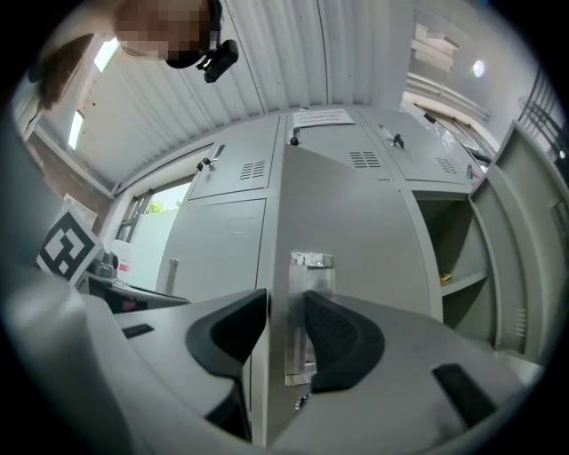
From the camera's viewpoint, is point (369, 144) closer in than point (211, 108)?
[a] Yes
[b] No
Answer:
a
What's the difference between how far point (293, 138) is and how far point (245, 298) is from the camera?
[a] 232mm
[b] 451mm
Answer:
a
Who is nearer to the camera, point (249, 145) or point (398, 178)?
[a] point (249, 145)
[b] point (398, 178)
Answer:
b
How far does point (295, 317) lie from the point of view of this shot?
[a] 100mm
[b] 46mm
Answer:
a
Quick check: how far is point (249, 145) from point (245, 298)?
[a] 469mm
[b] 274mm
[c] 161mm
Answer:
a
